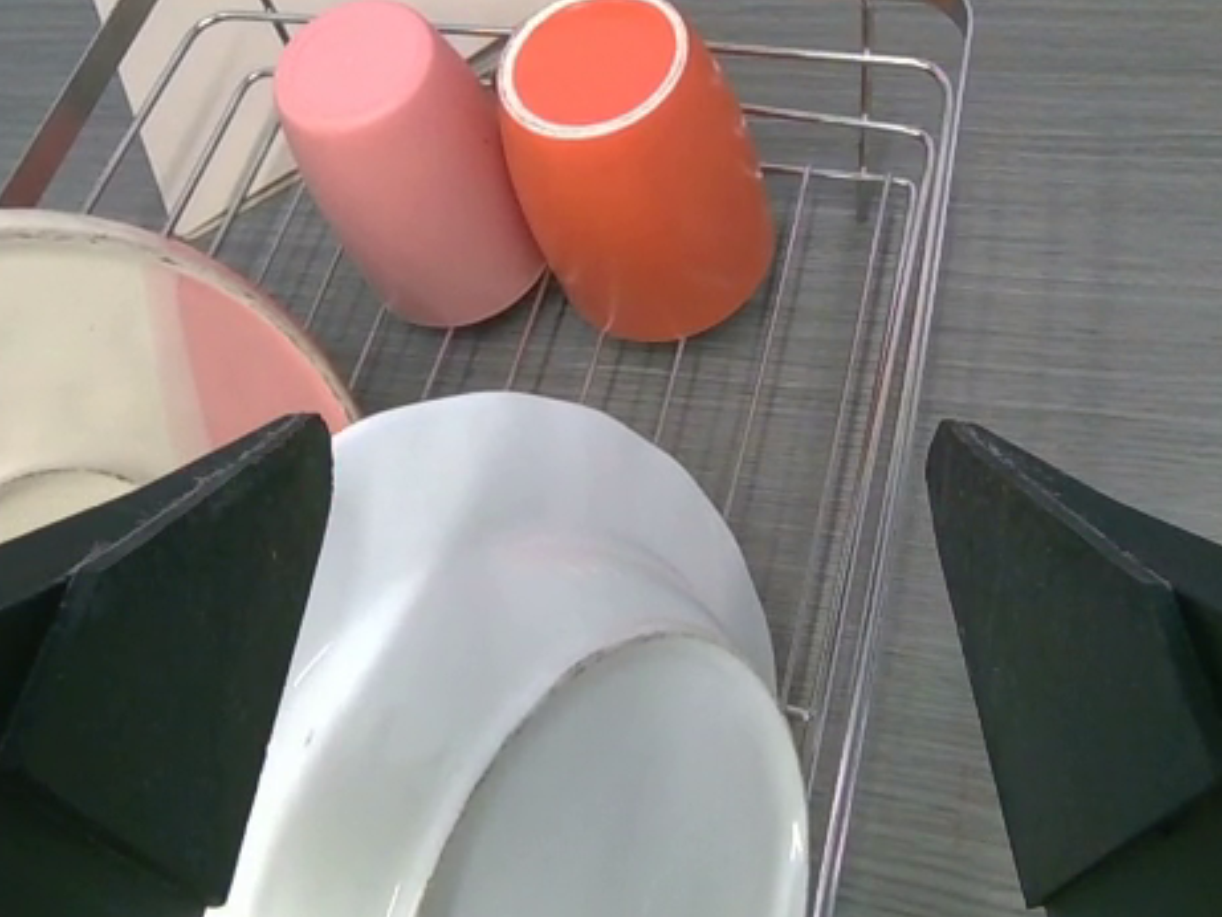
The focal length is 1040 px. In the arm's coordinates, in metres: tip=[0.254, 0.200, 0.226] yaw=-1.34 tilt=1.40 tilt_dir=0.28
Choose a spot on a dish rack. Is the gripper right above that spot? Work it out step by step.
Dish rack: at (783, 406)
Spot straight below the gripper: (785, 705)
Offset right in the picture ≈ 0.006 m
Offset up in the picture ≈ 0.103 m
Picture right, in the arm's axes = (cos(yaw), sin(yaw)) = (cos(-1.34), sin(-1.34)) = (0.229, -0.973)
Picture up, in the arm's axes = (-sin(yaw), cos(yaw)) = (0.973, 0.229)
Move = offset right * picture right + offset up * picture up = 0.006 * (0.229, -0.973) + 0.103 * (0.973, 0.229) = (0.102, 0.018) m
New position = tip + move = (0.254, 0.200) + (0.102, 0.018) = (0.356, 0.218) m
Distance to move = sqrt(0.102^2 + 0.018^2) = 0.104 m
Lined up (within 0.02 m)? 0.104 >= 0.02, so no
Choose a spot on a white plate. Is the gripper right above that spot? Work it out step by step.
White plate: at (75, 353)
Spot straight below the gripper: (785, 705)
Offset right in the picture ≈ -0.163 m
Offset up in the picture ≈ 0.067 m
Picture right, in the arm's axes = (cos(yaw), sin(yaw)) = (cos(-1.34), sin(-1.34)) = (0.229, -0.973)
Picture up, in the arm's axes = (-sin(yaw), cos(yaw)) = (0.973, 0.229)
Move = offset right * picture right + offset up * picture up = -0.163 * (0.229, -0.973) + 0.067 * (0.973, 0.229) = (0.028, 0.174) m
New position = tip + move = (0.254, 0.200) + (0.028, 0.174) = (0.282, 0.374) m
Distance to move = sqrt(0.028^2 + 0.174^2) = 0.176 m
Lined up (within 0.02 m)? 0.176 >= 0.02, so no
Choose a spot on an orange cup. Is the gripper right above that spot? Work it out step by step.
Orange cup: at (629, 152)
Spot straight below the gripper: (785, 705)
Offset right in the picture ≈ -0.022 m
Offset up in the picture ≈ 0.128 m
Picture right, in the arm's axes = (cos(yaw), sin(yaw)) = (cos(-1.34), sin(-1.34)) = (0.229, -0.973)
Picture up, in the arm's axes = (-sin(yaw), cos(yaw)) = (0.973, 0.229)
Move = offset right * picture right + offset up * picture up = -0.022 * (0.229, -0.973) + 0.128 * (0.973, 0.229) = (0.120, 0.051) m
New position = tip + move = (0.254, 0.200) + (0.120, 0.051) = (0.374, 0.251) m
Distance to move = sqrt(0.120^2 + 0.051^2) = 0.130 m
Lined up (within 0.02 m)? 0.130 >= 0.02, so no
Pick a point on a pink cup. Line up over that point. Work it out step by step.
Pink cup: at (388, 120)
Spot straight below the gripper: (785, 705)
Offset right in the picture ≈ -0.093 m
Offset up in the picture ≈ 0.145 m
Picture right, in the arm's axes = (cos(yaw), sin(yaw)) = (cos(-1.34), sin(-1.34)) = (0.229, -0.973)
Picture up, in the arm's axes = (-sin(yaw), cos(yaw)) = (0.973, 0.229)
Move = offset right * picture right + offset up * picture up = -0.093 * (0.229, -0.973) + 0.145 * (0.973, 0.229) = (0.120, 0.124) m
New position = tip + move = (0.254, 0.200) + (0.120, 0.124) = (0.374, 0.324) m
Distance to move = sqrt(0.120^2 + 0.124^2) = 0.173 m
Lined up before moving (within 0.02 m)? 0.173 >= 0.02, so no
